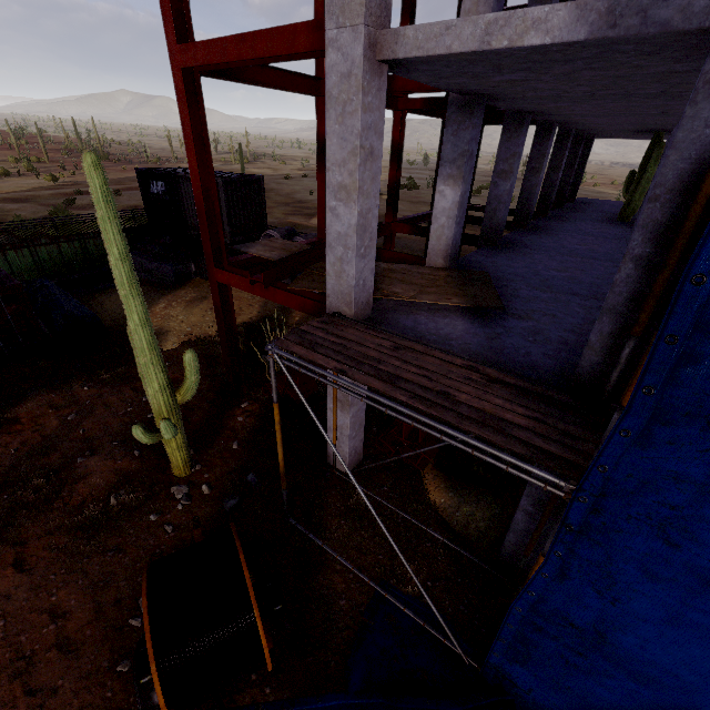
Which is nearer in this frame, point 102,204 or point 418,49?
point 418,49

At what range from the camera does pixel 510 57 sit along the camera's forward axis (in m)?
4.14

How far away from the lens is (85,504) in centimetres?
723

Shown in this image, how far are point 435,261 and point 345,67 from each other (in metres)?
5.22

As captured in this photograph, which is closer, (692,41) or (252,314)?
(692,41)

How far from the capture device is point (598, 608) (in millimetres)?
3414

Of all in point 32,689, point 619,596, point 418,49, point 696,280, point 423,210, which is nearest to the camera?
point 696,280

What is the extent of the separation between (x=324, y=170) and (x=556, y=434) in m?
9.40

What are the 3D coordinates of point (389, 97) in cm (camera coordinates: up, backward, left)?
(843, -1161, -114)

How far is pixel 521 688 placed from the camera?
181 inches

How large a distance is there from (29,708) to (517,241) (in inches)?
612

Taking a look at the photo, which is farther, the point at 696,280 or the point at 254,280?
the point at 254,280

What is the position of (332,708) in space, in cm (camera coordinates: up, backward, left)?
(-466, -468, 30)

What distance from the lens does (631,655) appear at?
3.40m

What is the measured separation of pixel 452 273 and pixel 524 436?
565 centimetres

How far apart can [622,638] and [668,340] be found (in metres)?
3.05

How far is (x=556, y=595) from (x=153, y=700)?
491 cm

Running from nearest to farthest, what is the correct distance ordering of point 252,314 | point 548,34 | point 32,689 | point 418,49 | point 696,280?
point 696,280 → point 548,34 → point 418,49 → point 32,689 → point 252,314

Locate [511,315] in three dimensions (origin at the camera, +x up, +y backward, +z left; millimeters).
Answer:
(769, -6930, -3064)

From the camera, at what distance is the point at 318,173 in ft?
33.9

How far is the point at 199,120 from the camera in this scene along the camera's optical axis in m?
7.14

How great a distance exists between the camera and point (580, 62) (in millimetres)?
4262

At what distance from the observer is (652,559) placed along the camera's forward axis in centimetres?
291
